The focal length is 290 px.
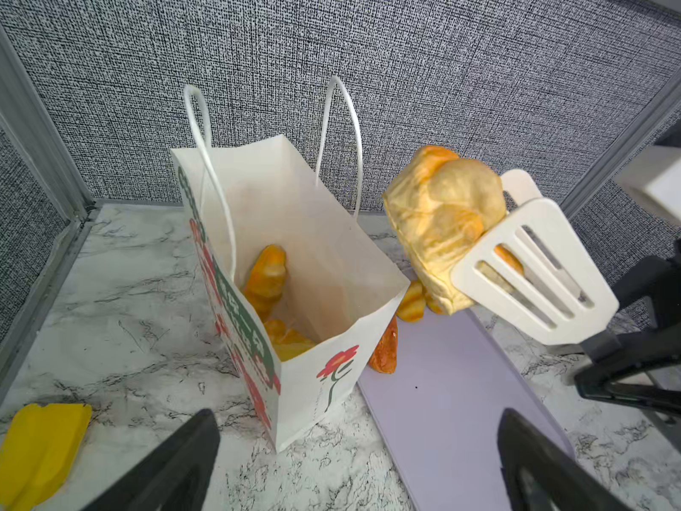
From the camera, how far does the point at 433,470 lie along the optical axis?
36.6 cm

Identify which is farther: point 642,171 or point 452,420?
point 452,420

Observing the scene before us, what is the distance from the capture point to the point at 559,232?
12.4 centimetres

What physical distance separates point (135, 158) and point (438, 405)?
0.659 metres

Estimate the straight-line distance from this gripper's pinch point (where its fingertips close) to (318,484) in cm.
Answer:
32.5

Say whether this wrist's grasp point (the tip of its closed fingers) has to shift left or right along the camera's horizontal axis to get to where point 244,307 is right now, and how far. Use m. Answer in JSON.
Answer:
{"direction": "left", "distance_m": 0.062}

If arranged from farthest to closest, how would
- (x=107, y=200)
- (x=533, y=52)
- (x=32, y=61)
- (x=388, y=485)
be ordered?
(x=107, y=200) → (x=533, y=52) → (x=32, y=61) → (x=388, y=485)

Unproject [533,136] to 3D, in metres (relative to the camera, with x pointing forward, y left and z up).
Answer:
(0.656, -0.458, 0.263)

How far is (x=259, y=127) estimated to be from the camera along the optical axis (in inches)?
21.63

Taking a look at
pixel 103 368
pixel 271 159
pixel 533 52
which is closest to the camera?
pixel 271 159

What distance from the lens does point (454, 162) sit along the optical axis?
0.135 m

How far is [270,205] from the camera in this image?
364 mm

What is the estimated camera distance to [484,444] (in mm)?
396

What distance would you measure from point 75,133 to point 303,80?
39.1 cm

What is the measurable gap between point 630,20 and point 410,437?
788mm

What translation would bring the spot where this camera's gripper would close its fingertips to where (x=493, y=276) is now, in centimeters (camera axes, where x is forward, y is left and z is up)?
(4.9, -7.4, 4.3)

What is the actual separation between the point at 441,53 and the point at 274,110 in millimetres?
313

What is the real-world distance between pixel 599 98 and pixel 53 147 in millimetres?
1065

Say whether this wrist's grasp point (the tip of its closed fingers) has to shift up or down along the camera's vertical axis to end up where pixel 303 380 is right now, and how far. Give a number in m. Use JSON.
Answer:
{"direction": "down", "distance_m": 0.035}

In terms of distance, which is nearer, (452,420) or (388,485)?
(388,485)

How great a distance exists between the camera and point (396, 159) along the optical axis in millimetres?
644

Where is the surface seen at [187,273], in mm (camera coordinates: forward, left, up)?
(493, 256, -30)

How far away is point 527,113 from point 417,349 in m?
0.540

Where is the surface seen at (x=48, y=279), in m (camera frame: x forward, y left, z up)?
(0.497, 0.480, -0.038)

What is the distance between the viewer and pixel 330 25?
45.6 cm

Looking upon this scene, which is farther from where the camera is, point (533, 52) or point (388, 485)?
point (533, 52)

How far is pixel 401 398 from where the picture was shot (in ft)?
1.366
